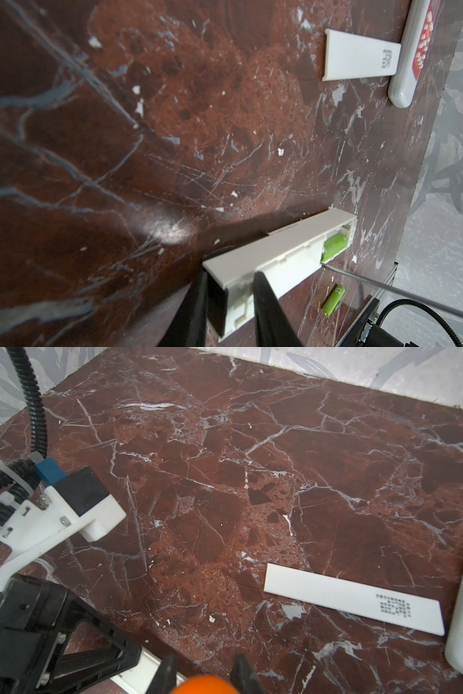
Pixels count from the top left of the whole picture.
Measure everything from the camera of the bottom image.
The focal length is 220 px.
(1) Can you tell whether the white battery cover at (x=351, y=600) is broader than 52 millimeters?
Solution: nope
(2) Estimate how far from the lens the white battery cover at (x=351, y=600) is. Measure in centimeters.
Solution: Close to 20 centimeters.
